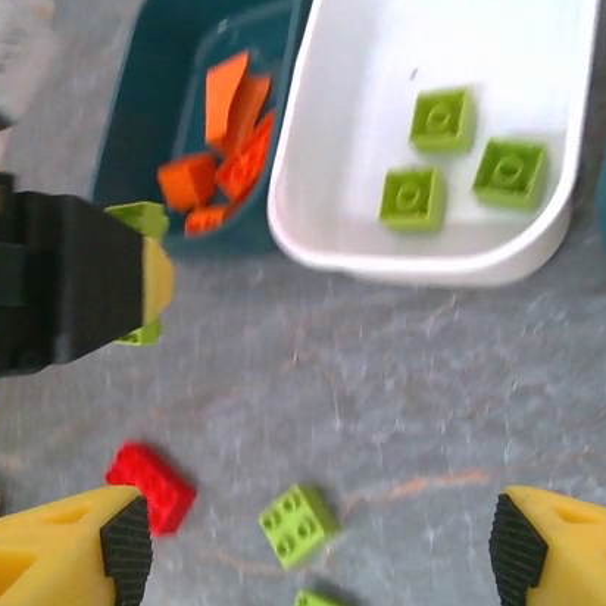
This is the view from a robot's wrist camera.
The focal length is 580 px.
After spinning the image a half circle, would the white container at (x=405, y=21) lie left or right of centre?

left

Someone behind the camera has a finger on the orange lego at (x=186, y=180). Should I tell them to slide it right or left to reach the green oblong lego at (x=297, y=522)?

right

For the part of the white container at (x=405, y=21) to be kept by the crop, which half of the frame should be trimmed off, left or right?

left

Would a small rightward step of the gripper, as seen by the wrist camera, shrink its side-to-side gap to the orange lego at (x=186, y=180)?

no

